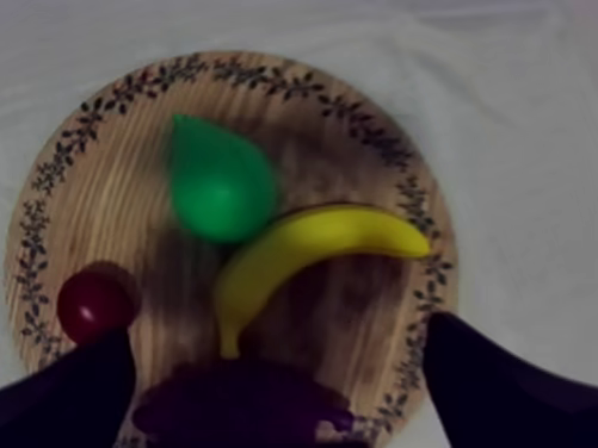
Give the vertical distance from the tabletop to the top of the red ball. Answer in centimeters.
Approximately 4.1cm

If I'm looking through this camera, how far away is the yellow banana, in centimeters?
Approximately 26.8cm

